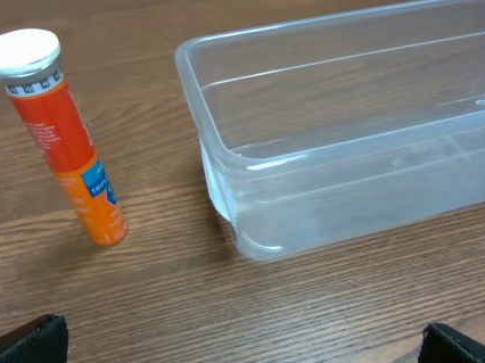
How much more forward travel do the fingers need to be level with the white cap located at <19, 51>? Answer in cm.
Around 10.2 centimetres
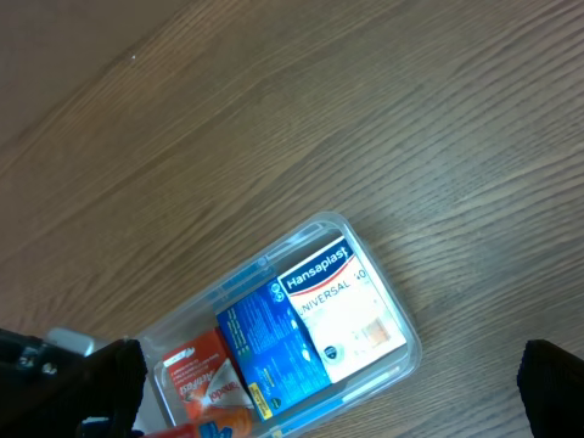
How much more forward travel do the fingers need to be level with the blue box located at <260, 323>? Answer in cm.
Around 23.0 centimetres
